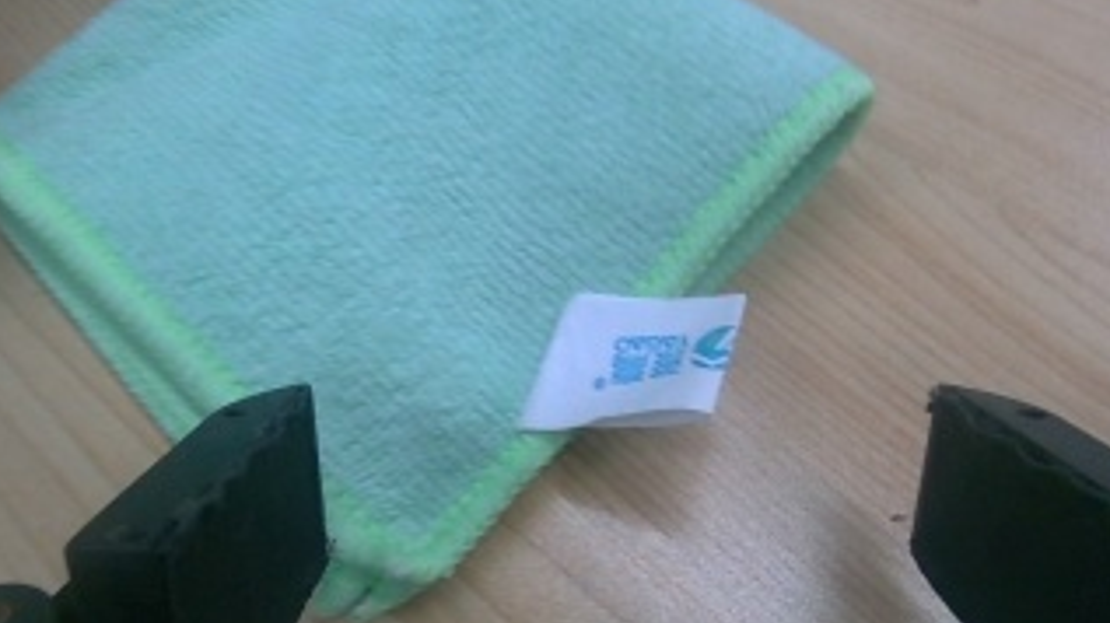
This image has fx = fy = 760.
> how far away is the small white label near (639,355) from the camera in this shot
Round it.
0.11 m
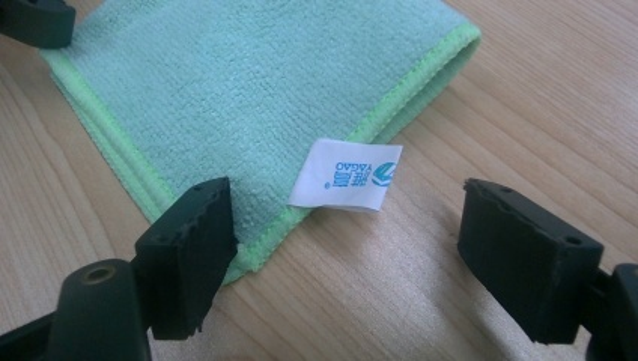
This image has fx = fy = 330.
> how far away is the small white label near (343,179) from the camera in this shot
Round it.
0.09 m
